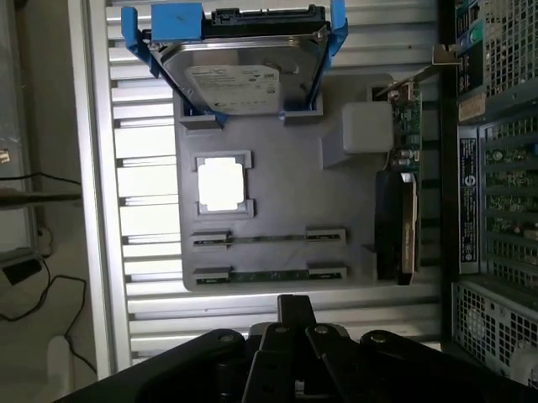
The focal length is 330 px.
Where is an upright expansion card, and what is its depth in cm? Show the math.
Location: (402, 193)
Endpoints: (396, 277), (401, 86)
Apparent size = √((401 − 396)² + (277 − 86)²) = 191 px
True size ≈ 15.1 cm
Depth = focal length × true size / apparent size = 330 × 15.1 / 191 = 26.1 cm
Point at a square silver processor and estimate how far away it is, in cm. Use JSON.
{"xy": [223, 185], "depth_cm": 31.3}
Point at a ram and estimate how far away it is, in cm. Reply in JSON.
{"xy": [269, 275], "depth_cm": 32.8}
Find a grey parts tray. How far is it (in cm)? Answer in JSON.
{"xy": [277, 193], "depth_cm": 32.6}
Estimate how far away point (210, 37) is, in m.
0.175
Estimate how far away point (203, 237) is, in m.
0.306
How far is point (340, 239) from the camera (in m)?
0.306
